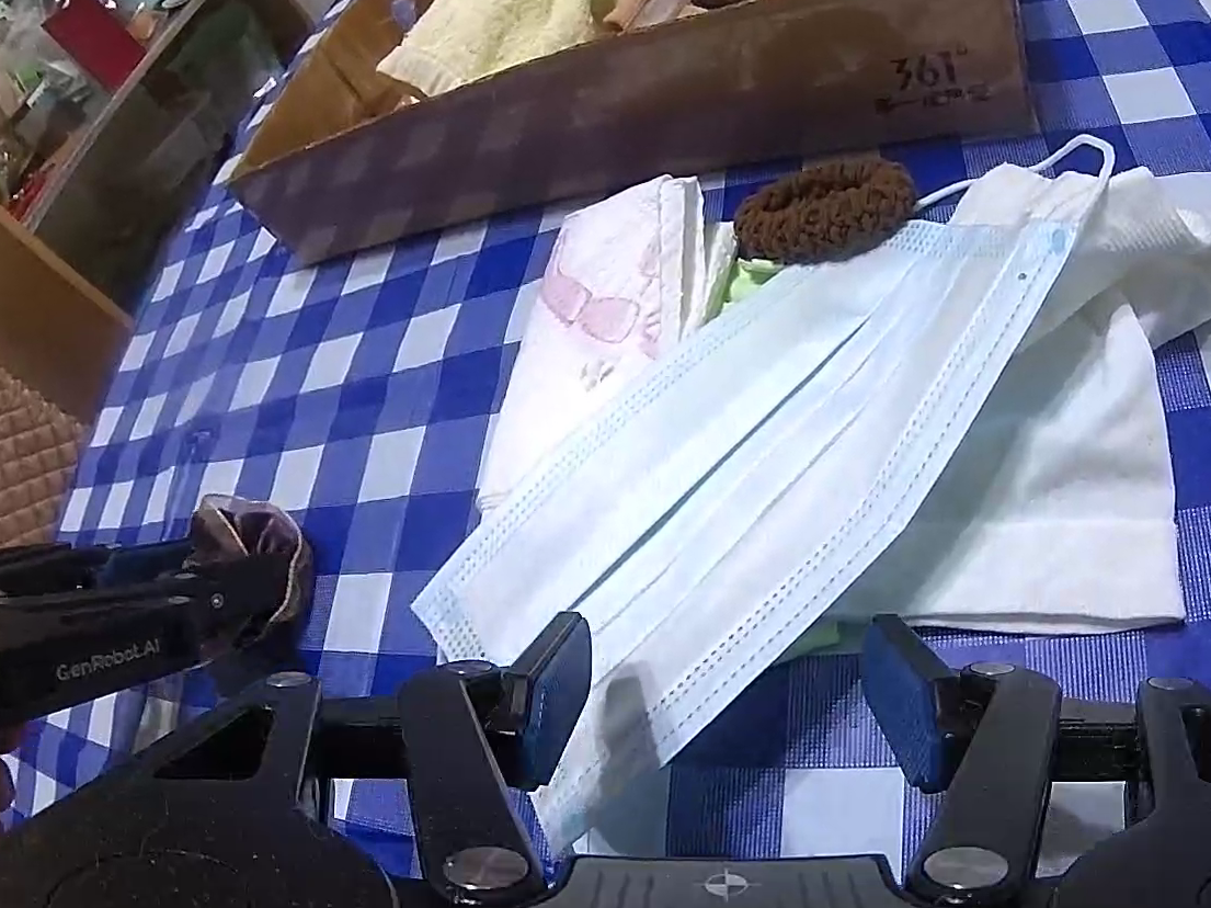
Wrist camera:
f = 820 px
Dragging the white cloth at (1055, 488) to the left in the image: toward the centre or away from the centre?
toward the centre
Scanning the photo from top to bottom, do you reach the blue face mask at (783, 399) before the brown knitted scrunchie at (824, 210)?
no
If a printed copy of the photo were rotated by 180 degrees twice, where would the brown knitted scrunchie at (824, 210) be, left or right?
right
